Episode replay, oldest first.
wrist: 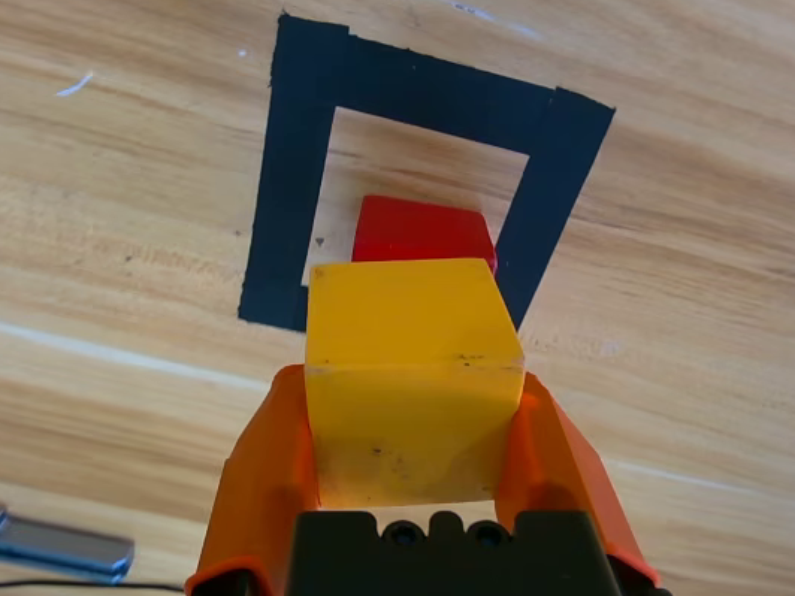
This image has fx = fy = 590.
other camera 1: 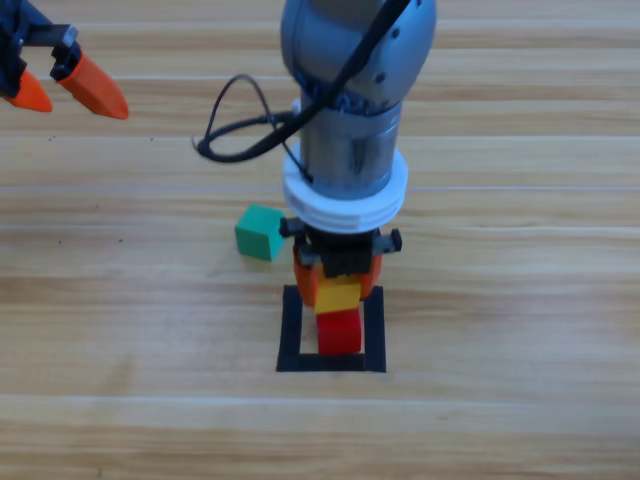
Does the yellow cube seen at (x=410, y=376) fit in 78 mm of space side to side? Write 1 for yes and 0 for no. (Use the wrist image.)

1

